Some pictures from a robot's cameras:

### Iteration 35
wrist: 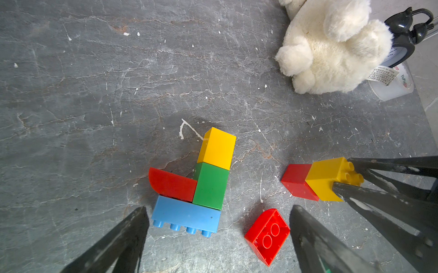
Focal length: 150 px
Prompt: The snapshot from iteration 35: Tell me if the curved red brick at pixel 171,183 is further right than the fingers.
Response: No.


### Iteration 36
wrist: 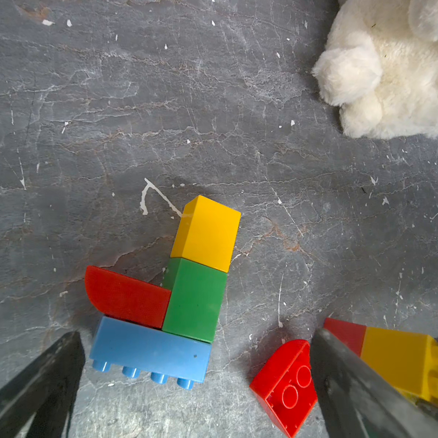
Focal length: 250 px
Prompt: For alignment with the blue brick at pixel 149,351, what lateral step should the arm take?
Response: Left by 2.5 centimetres.


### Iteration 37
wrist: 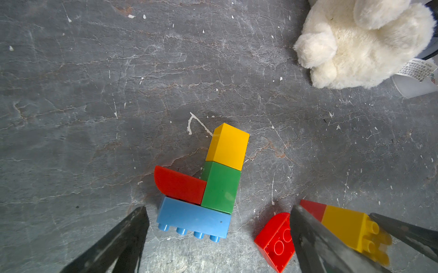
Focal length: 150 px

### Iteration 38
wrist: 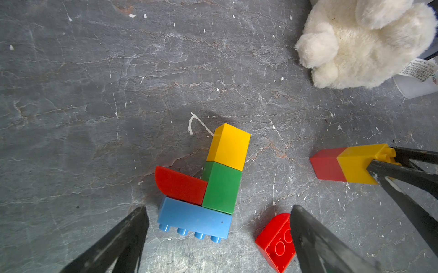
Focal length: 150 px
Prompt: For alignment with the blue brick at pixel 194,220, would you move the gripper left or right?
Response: Left.

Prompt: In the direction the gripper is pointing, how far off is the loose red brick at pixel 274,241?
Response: 3.5 centimetres.

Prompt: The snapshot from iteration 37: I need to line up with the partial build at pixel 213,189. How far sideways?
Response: Left by 0.5 centimetres.

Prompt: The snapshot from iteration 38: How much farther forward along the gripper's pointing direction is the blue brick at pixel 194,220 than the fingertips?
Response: 2.3 centimetres.

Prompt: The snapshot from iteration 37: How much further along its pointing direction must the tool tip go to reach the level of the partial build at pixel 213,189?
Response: 4.2 centimetres.

